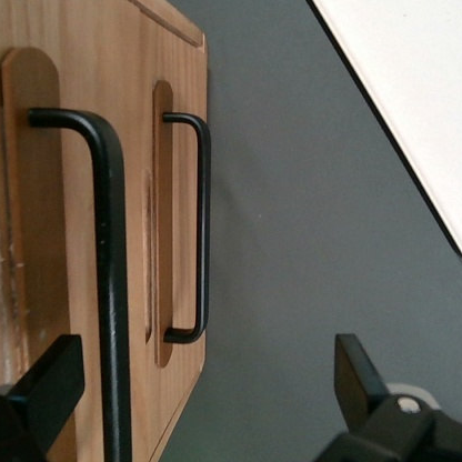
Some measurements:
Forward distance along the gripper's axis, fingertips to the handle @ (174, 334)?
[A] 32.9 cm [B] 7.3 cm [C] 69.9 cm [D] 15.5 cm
D
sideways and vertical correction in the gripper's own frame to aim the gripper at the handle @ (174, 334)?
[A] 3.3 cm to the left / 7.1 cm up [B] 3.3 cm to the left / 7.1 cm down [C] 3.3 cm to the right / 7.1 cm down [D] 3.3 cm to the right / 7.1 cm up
B
